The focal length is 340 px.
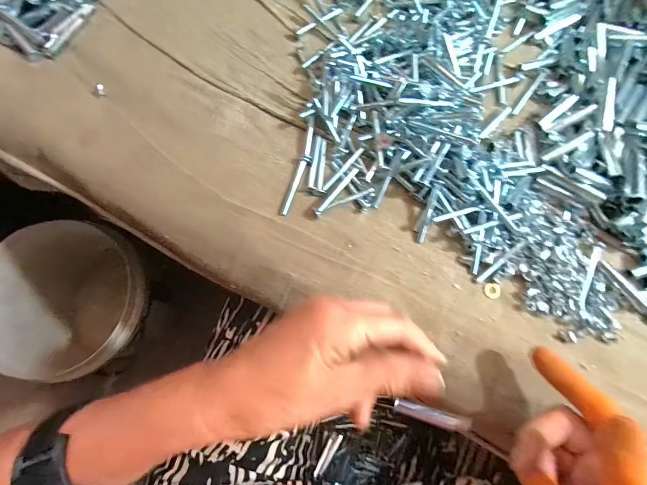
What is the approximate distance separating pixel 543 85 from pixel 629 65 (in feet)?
0.224

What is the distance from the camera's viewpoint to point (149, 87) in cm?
33.1

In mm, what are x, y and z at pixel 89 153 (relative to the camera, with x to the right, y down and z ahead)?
(-222, -85, 324)

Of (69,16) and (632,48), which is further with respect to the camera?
(69,16)

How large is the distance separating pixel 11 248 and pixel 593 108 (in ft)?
2.733

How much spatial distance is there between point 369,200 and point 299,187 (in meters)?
0.065

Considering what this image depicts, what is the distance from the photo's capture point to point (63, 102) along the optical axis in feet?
1.093

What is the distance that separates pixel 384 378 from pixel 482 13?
369 millimetres

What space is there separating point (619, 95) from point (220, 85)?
364mm

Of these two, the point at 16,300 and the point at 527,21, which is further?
the point at 16,300

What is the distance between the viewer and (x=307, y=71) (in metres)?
0.334

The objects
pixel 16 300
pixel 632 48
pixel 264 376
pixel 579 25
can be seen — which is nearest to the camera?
pixel 264 376

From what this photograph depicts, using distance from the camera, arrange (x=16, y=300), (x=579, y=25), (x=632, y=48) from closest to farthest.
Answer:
(x=632, y=48) → (x=579, y=25) → (x=16, y=300)

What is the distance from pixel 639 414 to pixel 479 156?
0.770ft

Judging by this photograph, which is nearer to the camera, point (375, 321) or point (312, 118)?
point (375, 321)

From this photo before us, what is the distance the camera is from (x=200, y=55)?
33.8 cm

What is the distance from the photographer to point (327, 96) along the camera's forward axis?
0.308 meters

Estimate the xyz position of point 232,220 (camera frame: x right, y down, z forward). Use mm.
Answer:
(-83, -20, 309)

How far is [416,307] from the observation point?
285mm

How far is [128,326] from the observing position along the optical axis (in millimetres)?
563

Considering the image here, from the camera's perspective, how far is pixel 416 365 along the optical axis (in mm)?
199

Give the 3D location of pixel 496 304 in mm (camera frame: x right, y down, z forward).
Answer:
(147, 53, 290)

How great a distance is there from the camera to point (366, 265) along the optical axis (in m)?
0.294
